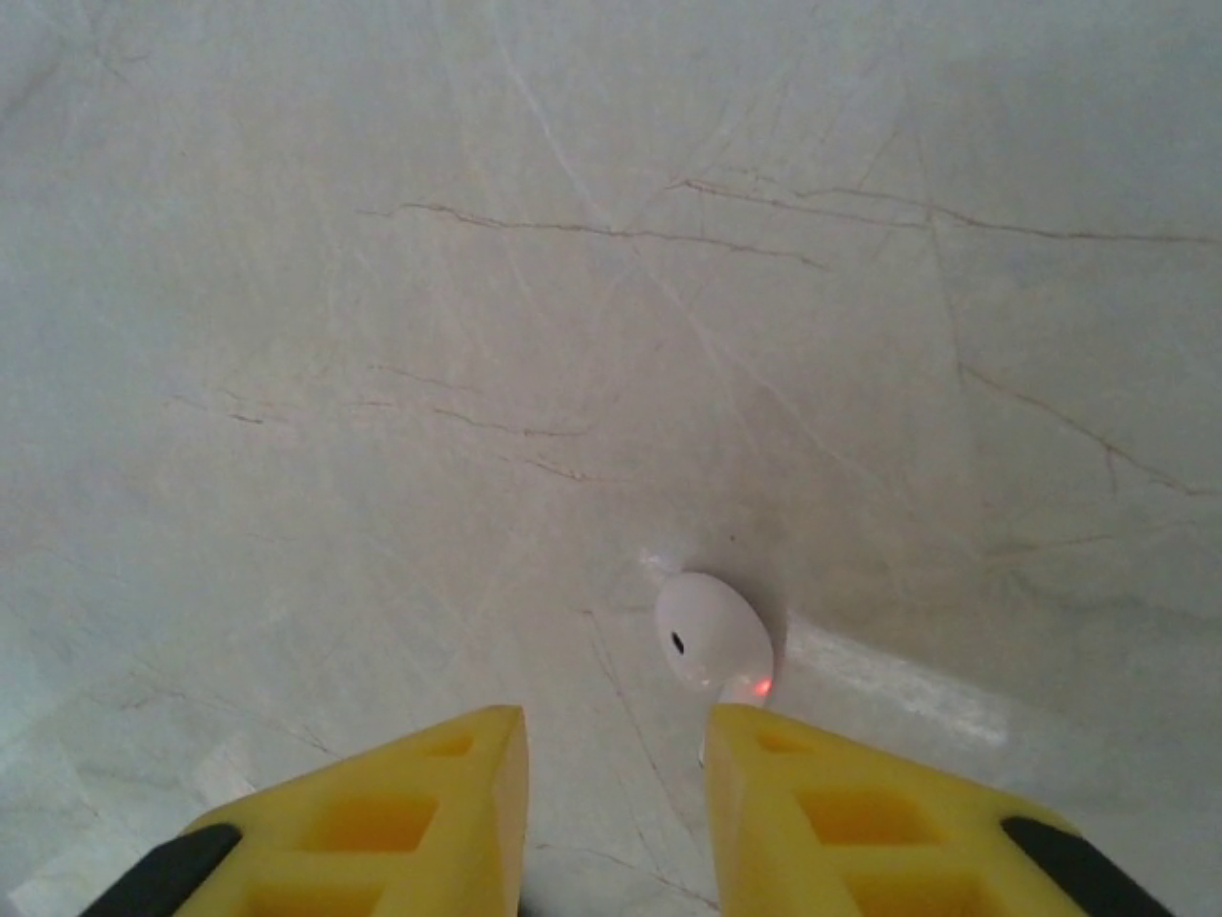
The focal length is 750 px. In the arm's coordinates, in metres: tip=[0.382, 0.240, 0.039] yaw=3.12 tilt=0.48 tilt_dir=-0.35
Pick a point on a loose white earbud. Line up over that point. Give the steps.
Loose white earbud: at (711, 639)
Going straight down, the gripper lands at: (681, 653)
Error right in the picture ≈ 0.005 m
Error up in the picture ≈ 0.004 m
Picture right, in the arm's axes = (cos(yaw), sin(yaw)) = (cos(3.12), sin(3.12)) = (-1.000, 0.022)
Picture up, in the arm's axes = (-sin(yaw), cos(yaw)) = (-0.022, -1.000)
Move = error right · picture right + error up · picture up = 0.005 · (-1.000, 0.022) + 0.004 · (-0.022, -1.000) = (-0.005, -0.004) m
New position = tip + move = (0.382, 0.240) + (-0.005, -0.004) = (0.377, 0.236) m
Length of the move = √((-0.005)² + (-0.004)²) = 0.006 m
Lined up already (within 0.02 m)? 0.006 < 0.02, so yes
